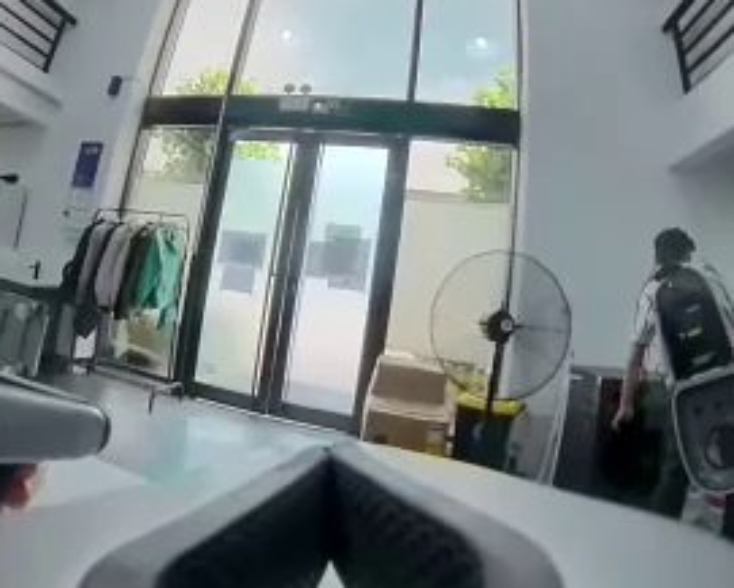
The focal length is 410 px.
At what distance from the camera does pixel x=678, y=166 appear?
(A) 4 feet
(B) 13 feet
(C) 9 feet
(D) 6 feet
(C) 9 feet
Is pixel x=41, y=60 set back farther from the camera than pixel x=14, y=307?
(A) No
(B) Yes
(B) Yes
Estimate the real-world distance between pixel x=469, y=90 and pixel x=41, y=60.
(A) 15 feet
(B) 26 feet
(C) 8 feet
(A) 15 feet
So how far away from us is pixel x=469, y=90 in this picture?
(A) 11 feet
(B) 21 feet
(A) 11 feet
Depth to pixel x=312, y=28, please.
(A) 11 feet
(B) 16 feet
(A) 11 feet
